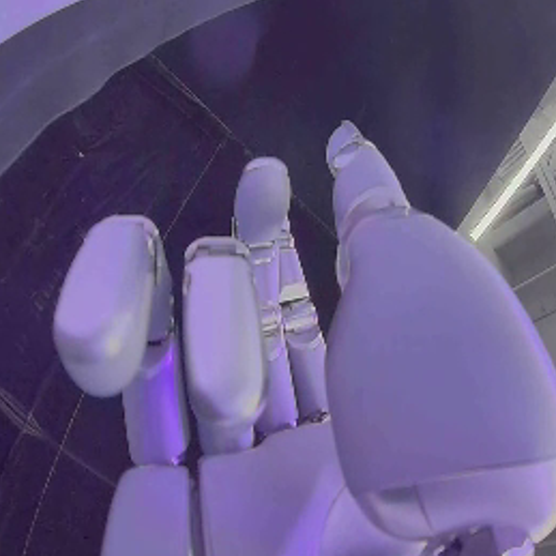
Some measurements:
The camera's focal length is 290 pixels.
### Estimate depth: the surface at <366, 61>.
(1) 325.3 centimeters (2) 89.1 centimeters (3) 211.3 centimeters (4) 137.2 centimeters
2

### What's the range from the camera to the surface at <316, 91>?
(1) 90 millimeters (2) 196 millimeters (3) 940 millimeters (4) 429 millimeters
3

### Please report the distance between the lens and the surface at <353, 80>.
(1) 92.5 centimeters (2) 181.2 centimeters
1

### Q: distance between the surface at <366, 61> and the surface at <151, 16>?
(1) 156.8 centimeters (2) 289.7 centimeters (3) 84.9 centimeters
3

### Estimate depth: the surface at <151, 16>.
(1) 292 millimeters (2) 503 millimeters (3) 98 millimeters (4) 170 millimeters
1

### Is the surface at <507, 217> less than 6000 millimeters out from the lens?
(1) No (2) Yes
2

